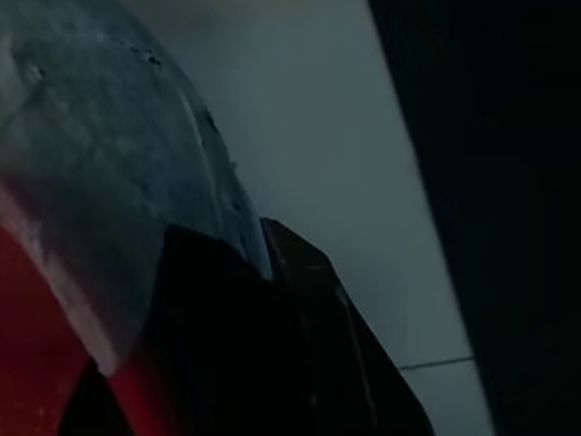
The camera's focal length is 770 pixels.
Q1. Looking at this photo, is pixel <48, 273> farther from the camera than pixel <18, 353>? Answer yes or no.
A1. No.

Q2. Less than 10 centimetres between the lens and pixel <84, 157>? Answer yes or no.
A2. Yes.

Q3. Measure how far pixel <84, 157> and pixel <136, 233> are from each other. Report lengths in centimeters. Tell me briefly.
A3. Around 0.8 centimetres.

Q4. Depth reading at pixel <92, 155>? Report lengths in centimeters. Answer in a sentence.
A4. The camera is 6.0 centimetres from pixel <92, 155>.

